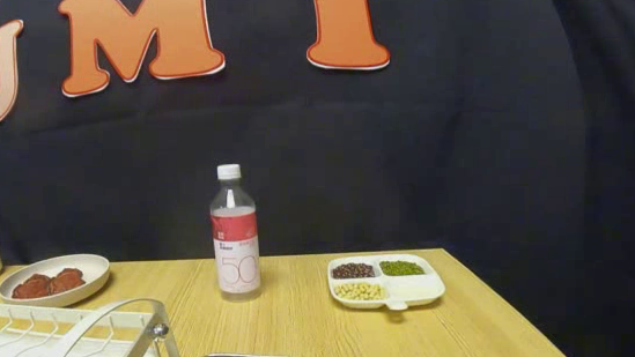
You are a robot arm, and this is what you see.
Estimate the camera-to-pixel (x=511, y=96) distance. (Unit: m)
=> Approximately 0.697m
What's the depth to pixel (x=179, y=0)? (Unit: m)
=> Approximately 0.632m
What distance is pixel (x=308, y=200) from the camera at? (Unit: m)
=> Approximately 0.693m
